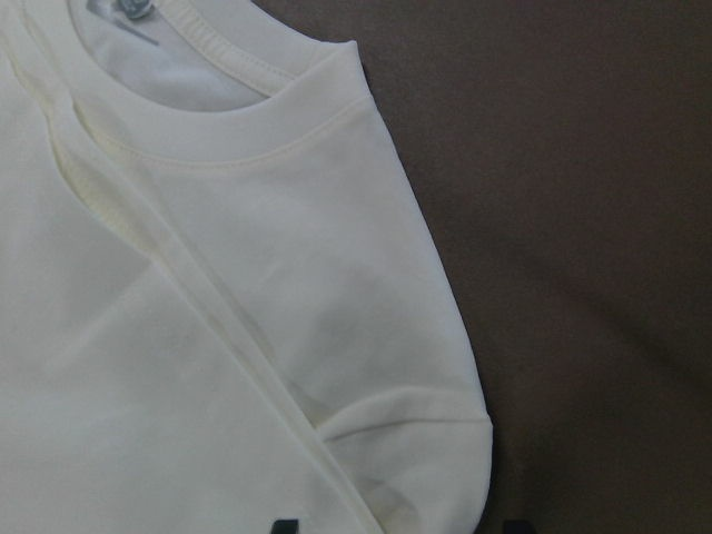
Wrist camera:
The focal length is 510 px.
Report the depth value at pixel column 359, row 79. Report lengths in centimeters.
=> Somewhere near 18.6 centimeters.
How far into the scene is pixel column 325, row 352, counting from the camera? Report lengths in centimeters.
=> About 17.3 centimeters from the camera.
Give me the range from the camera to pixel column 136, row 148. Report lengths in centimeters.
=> The depth is 20.0 centimeters.
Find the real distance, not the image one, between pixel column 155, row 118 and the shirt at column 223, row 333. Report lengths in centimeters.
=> 9.0 centimeters
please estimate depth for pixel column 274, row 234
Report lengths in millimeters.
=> About 184 millimeters.
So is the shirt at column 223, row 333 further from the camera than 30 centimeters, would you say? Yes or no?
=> no
